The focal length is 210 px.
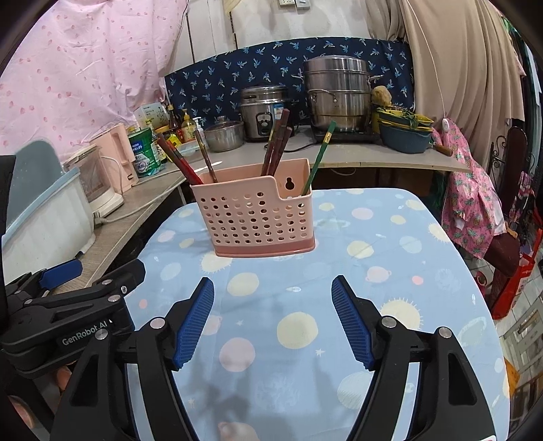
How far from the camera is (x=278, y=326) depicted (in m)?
0.25

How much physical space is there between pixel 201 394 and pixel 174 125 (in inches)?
46.44

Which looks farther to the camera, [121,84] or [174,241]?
[121,84]

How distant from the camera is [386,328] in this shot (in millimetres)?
64

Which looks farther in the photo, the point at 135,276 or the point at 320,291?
the point at 320,291

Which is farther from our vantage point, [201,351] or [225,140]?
[225,140]

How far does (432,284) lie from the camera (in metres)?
0.25

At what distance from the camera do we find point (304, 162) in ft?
1.06

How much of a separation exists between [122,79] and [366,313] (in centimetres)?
122.4

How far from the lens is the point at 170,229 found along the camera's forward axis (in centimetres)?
48.7

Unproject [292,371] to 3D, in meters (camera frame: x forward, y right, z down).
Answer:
(0.201, 0.022, 0.165)

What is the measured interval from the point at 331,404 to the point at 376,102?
1.04 meters

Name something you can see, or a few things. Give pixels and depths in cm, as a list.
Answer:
- holder (256, 219): 32.6 cm

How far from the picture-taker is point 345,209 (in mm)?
443

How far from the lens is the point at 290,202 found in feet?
1.01

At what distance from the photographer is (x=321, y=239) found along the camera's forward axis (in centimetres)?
37.7

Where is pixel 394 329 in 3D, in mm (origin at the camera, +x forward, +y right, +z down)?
(62, 45, 38)

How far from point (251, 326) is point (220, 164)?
0.62 metres
